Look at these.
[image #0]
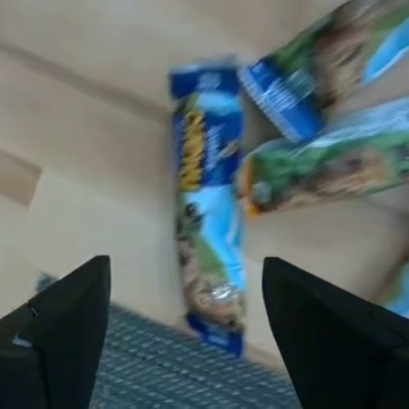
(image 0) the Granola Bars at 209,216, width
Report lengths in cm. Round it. 3 cm
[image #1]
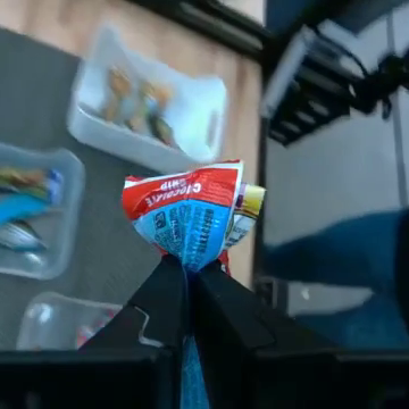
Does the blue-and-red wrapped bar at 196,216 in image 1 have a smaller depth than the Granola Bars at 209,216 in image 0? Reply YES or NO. YES
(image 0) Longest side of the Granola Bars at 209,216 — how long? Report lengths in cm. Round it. 13 cm
